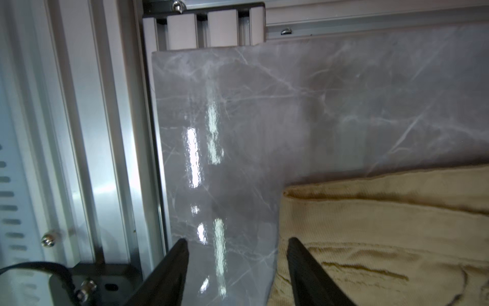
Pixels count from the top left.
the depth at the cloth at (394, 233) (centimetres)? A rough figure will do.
11
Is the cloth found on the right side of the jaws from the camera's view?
Yes.
